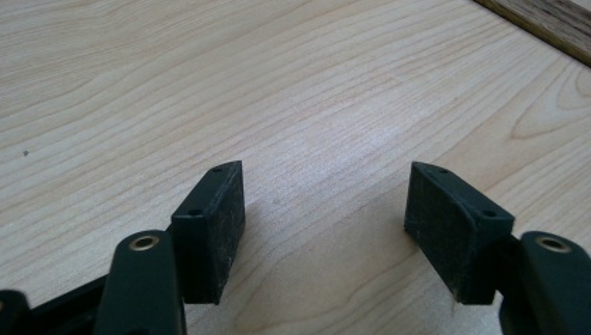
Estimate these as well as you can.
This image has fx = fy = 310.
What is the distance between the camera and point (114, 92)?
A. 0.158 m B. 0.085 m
A. 0.158 m
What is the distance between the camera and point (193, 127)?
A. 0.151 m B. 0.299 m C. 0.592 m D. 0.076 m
A. 0.151 m
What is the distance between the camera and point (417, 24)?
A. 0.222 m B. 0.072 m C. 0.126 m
A. 0.222 m
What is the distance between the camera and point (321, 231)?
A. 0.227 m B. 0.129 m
B. 0.129 m
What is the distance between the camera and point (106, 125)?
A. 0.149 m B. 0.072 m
A. 0.149 m
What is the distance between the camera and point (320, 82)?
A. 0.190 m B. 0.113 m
A. 0.190 m
